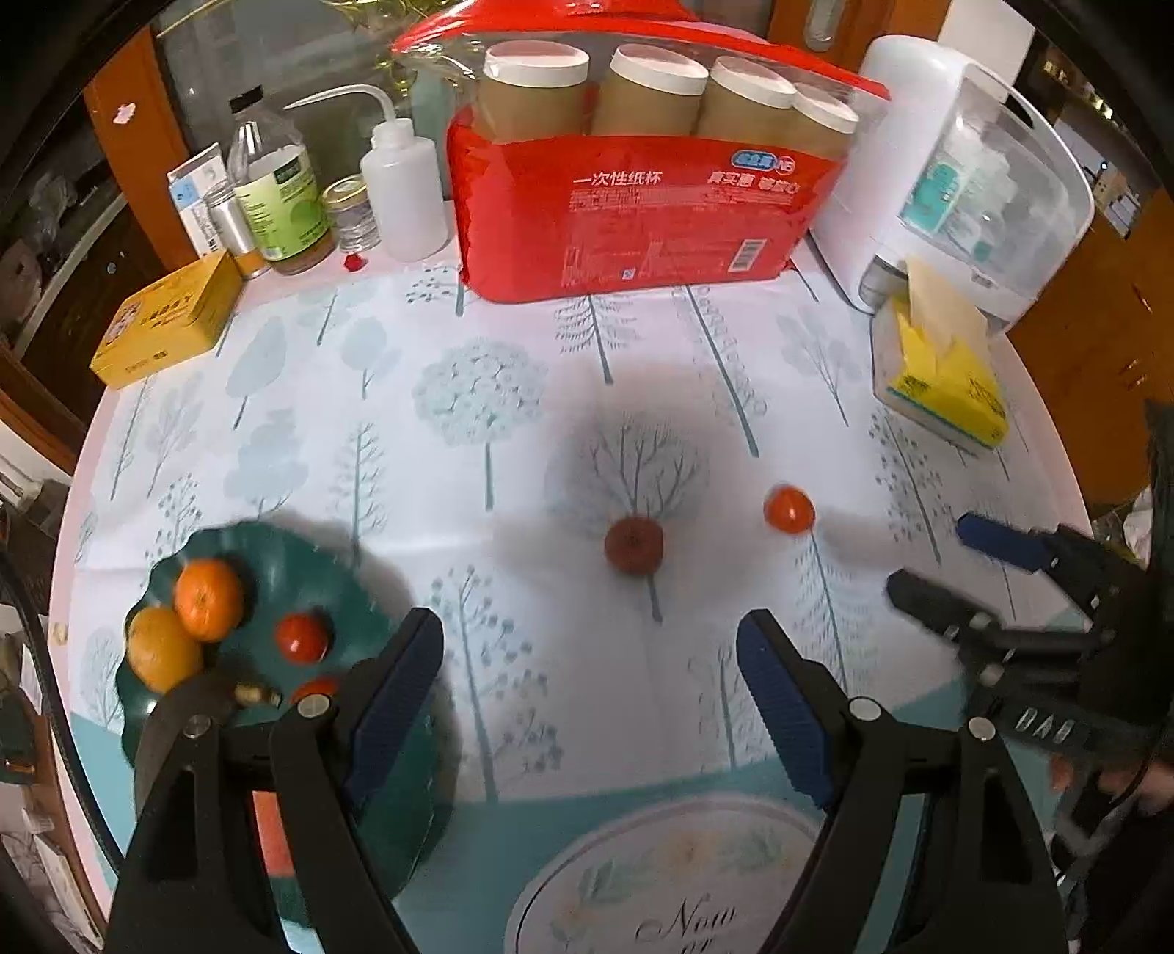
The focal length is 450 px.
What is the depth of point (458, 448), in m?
0.265
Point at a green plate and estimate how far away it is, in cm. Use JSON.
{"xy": [287, 574], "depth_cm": 21.2}
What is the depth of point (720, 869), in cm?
17.7
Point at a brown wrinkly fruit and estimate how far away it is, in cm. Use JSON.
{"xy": [633, 544], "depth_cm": 22.2}
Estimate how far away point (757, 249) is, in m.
0.303
